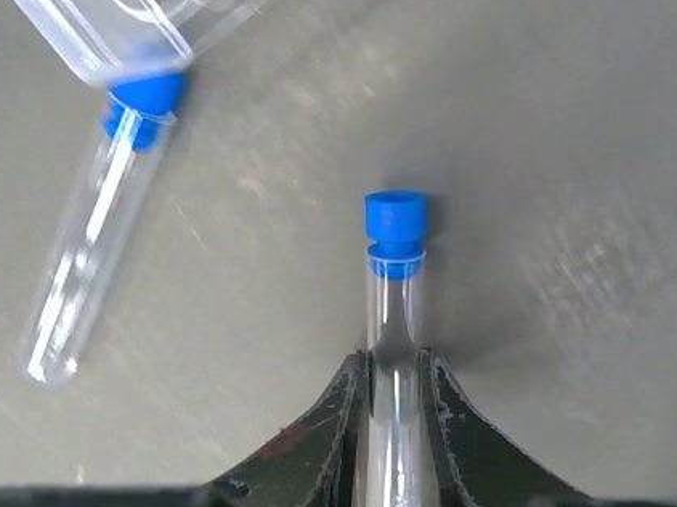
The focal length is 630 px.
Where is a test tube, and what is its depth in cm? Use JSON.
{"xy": [127, 148], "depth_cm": 13.4}
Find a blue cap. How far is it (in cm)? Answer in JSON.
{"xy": [393, 212], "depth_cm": 12.9}
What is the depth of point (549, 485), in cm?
7.6
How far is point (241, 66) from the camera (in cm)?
12.9
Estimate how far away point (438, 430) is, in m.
0.10
